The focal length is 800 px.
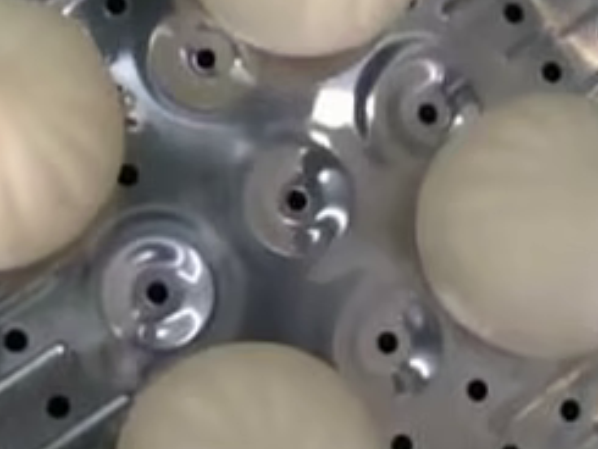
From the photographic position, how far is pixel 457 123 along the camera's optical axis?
10.24 inches

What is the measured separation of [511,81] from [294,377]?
11.7 centimetres

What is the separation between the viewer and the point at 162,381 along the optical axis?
236mm

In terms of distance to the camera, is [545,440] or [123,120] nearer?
[123,120]

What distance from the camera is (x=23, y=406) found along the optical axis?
222 millimetres

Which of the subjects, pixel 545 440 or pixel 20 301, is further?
pixel 545 440

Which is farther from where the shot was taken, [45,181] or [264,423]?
[264,423]

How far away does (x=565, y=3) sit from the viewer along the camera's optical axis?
27.3 cm

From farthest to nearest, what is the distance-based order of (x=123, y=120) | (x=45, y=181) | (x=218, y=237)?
1. (x=218, y=237)
2. (x=123, y=120)
3. (x=45, y=181)

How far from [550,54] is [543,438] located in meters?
0.12

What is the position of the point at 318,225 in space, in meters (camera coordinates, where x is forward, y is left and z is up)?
(0.248, -0.005, -0.001)

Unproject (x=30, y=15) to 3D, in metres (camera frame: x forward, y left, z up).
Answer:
(0.200, 0.068, 0.052)

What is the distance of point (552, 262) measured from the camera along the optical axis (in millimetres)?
219

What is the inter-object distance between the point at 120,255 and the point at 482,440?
125 mm

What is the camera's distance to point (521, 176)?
0.22 meters

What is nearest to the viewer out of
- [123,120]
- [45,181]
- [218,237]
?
[45,181]

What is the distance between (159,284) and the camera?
23.7 cm

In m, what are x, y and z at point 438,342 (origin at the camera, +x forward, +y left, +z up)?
(0.250, -0.042, -0.037)

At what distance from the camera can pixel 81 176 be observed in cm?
20.3

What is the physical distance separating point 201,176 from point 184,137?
0.01 meters

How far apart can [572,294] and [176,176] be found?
11.7 cm

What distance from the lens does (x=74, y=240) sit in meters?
0.23

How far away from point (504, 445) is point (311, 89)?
0.415ft
